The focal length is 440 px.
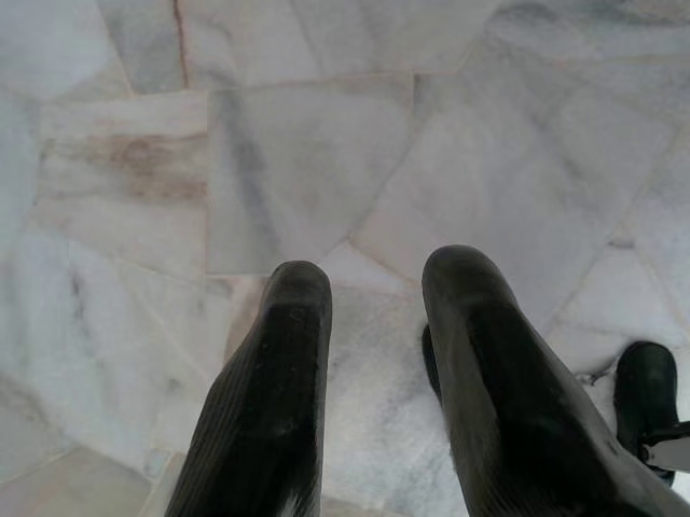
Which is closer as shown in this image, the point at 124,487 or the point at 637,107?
the point at 637,107

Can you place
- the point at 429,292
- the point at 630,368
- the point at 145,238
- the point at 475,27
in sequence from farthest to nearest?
the point at 145,238 → the point at 475,27 → the point at 630,368 → the point at 429,292

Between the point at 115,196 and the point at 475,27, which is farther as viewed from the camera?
the point at 115,196

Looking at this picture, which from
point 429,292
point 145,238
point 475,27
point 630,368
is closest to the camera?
point 429,292

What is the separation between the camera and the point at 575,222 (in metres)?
0.614

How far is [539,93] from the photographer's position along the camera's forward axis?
24.86 inches

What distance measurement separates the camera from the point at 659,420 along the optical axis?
1.785ft

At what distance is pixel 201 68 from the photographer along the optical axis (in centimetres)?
72.5

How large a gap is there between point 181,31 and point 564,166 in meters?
0.651

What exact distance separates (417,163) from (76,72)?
64.1 centimetres

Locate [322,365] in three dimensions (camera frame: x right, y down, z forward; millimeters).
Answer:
(-5, 19, 78)

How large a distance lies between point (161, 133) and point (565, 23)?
651 millimetres

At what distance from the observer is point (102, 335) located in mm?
734

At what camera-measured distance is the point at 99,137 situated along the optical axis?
76.2 cm

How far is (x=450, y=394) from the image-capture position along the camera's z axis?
78mm

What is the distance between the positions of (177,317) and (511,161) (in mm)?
570

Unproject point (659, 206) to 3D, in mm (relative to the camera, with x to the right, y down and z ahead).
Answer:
(427, -73, 599)

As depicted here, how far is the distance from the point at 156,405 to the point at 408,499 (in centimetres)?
41.8

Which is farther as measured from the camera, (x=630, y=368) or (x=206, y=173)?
(x=206, y=173)

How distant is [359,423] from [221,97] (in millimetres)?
559

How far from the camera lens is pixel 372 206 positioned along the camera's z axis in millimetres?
662

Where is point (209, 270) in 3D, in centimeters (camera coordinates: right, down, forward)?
(-22.3, 1.9, 70.4)

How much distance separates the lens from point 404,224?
65.3 cm
